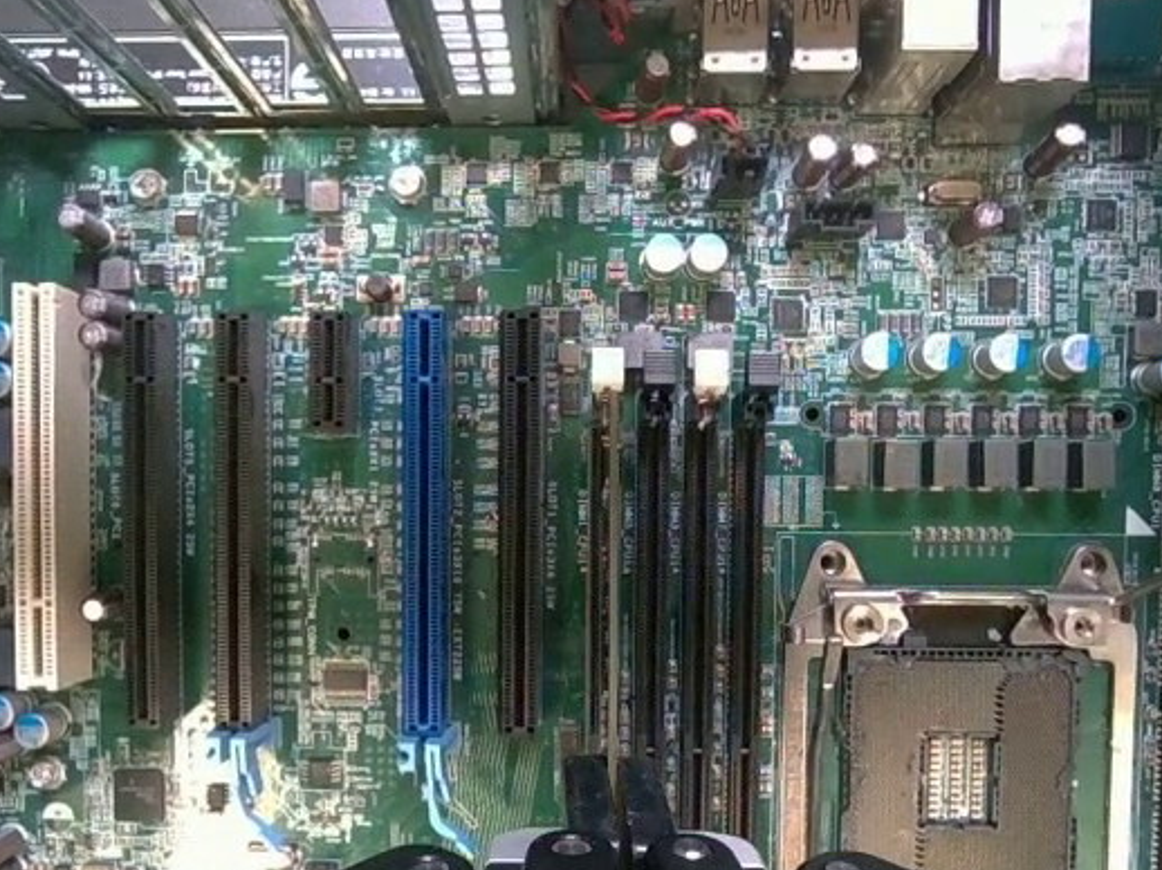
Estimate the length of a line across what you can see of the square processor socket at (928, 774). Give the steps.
Actual span ≈ 4.8 cm
Endpoints: (849, 773), (1071, 776)
Span in the image = sqrt((1071 - 849)^2 + (776 - 773)^2) = 222 px
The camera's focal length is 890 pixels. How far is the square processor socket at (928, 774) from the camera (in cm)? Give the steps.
Depth = focal length * actual span / span in the image = 890 * 4.8 / 222 = 19.2 cm
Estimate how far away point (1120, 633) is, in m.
0.19
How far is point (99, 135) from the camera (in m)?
0.19
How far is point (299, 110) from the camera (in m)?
0.19
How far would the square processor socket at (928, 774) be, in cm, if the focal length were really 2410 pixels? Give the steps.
Depth = focal length * actual span / span in the image = 2410 * 4.8 / 222 = 52.1 cm
